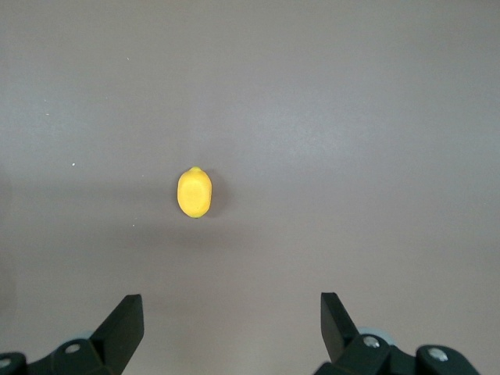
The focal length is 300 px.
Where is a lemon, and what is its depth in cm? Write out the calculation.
Pixel: (195, 183)
Opposite edges: (194, 166), (194, 217)
Size in the image = 217 - 166 = 51 px
Physical size ≈ 8.9 cm
Distance = focal length × physical size / size in the image = 300 × 8.9 / 51 = 52.4 cm
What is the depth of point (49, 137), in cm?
55.7
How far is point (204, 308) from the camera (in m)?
0.60
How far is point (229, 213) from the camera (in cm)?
57.7
